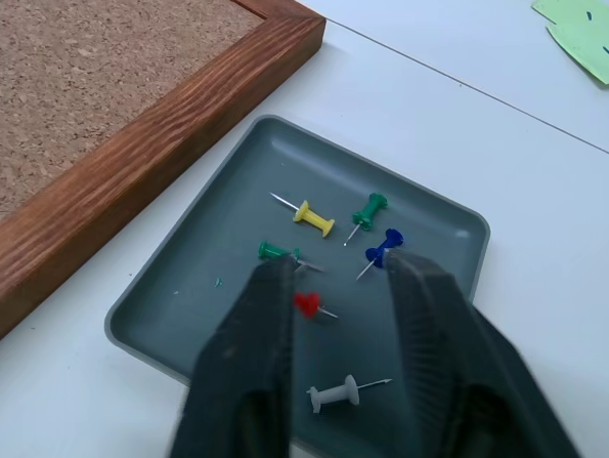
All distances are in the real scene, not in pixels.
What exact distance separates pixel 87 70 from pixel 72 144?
0.03 metres

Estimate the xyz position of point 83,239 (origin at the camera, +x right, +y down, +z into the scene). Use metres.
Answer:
(-0.067, 0.003, 0.121)

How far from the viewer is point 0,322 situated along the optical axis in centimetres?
10.9

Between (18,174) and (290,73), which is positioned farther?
(290,73)

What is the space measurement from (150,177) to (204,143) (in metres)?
0.03

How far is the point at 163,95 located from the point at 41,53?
4.6 centimetres

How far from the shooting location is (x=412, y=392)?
77 millimetres

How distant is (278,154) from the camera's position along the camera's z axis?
168 mm

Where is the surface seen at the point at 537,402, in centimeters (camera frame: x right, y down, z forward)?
(3.5, 2.6, 6.1)

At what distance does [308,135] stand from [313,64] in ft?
0.14

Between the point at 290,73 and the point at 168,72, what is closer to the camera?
the point at 168,72

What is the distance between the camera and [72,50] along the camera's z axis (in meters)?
0.14

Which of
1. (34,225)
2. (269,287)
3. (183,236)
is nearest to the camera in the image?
(269,287)

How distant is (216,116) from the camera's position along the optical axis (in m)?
0.15

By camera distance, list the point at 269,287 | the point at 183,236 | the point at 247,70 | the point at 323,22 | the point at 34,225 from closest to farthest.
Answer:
1. the point at 269,287
2. the point at 34,225
3. the point at 183,236
4. the point at 247,70
5. the point at 323,22

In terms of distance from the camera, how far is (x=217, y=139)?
15.9cm

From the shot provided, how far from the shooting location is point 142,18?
15.9 centimetres

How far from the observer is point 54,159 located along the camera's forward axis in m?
0.12

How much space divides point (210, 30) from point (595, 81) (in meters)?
0.21

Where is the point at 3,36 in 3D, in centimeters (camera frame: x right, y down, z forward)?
(-10.9, -7.0, 14.3)

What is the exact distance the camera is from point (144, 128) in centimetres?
13.7

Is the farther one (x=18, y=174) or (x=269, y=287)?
(x=18, y=174)

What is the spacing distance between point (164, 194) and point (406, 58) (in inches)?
5.46
